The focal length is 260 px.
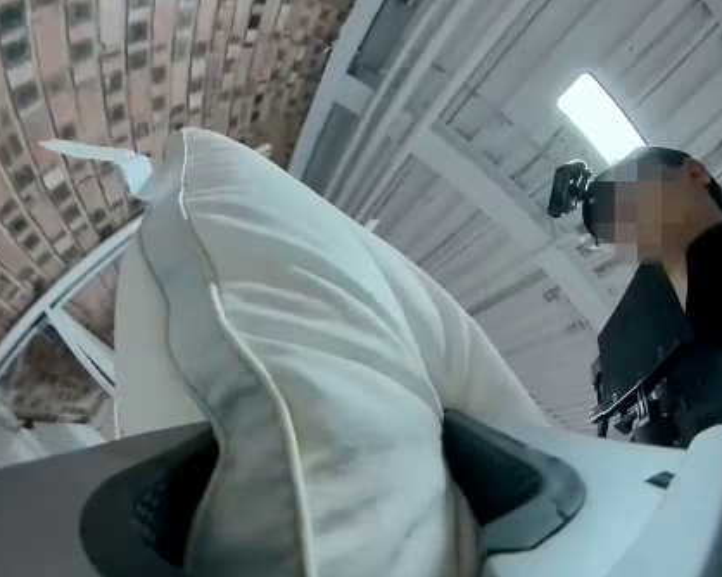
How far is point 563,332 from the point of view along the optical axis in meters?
2.234

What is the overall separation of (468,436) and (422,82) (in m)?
1.901

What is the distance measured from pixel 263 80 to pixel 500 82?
1346 mm

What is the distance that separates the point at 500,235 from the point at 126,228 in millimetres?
2242

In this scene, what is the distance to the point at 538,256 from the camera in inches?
59.05

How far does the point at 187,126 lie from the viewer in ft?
1.993

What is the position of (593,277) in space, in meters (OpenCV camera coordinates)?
(1.731, -0.078, 1.591)

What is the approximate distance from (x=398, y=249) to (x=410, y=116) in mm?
1345

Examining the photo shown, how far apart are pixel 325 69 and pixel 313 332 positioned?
4.667 feet

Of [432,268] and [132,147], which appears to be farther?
[432,268]

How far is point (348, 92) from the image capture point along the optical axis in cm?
127.8

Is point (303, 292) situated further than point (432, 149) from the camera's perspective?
No

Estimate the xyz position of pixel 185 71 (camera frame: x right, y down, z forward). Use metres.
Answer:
(-0.436, -0.549, 0.460)

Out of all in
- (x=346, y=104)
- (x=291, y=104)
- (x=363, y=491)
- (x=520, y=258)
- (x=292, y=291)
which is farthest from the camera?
(x=520, y=258)

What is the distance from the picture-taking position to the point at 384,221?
2.327 meters

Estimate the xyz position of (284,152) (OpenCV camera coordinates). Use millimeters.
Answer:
(-424, -759, 1321)

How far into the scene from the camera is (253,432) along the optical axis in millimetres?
78

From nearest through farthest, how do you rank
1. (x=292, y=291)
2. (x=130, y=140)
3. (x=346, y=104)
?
1. (x=292, y=291)
2. (x=130, y=140)
3. (x=346, y=104)

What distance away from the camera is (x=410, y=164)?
6.088ft

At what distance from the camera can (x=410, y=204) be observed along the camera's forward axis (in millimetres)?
2097

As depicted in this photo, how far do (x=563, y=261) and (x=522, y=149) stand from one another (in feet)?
2.509

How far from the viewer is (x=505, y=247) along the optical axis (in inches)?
77.70

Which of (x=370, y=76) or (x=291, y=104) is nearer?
(x=291, y=104)
